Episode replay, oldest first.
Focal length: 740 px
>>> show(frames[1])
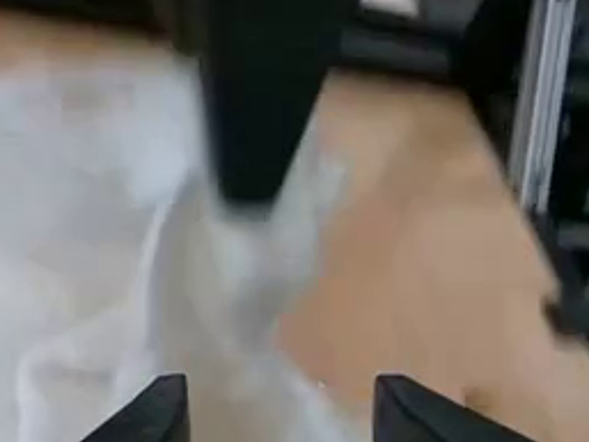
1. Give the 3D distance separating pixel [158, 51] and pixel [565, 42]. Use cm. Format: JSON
{"result_cm": 25.1}
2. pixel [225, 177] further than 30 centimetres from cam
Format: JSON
{"result": false}
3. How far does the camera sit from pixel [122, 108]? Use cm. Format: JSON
{"result_cm": 41.4}
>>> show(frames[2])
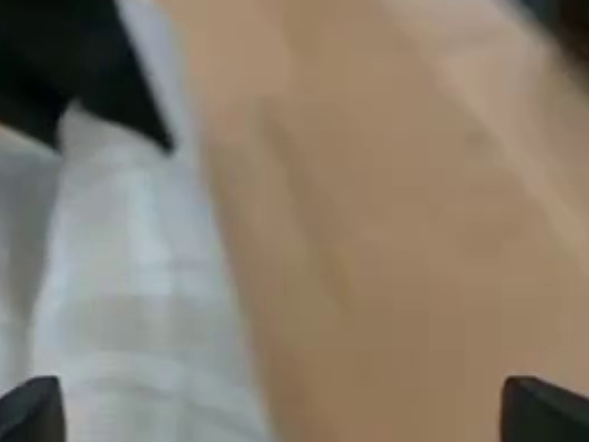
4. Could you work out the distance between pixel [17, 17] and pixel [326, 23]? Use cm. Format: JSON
{"result_cm": 19.3}
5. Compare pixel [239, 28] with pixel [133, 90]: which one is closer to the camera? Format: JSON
{"result": "pixel [133, 90]"}
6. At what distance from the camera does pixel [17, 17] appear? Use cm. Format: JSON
{"result_cm": 20.5}
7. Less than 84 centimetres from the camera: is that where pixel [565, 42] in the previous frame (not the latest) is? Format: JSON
{"result": true}
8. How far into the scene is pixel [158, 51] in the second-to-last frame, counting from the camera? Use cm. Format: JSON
{"result_cm": 46.3}
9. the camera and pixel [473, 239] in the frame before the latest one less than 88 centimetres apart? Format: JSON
{"result": true}
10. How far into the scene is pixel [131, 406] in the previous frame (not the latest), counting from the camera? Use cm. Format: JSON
{"result_cm": 9.0}
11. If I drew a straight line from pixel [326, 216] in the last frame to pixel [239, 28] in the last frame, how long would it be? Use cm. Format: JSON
{"result_cm": 15.0}
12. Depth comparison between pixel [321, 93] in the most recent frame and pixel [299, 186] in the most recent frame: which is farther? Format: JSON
{"result": "pixel [321, 93] in the most recent frame"}
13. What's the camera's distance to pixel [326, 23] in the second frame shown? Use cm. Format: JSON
{"result_cm": 37.0}
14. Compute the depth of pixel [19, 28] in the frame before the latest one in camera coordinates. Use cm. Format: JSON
{"result_cm": 43.1}
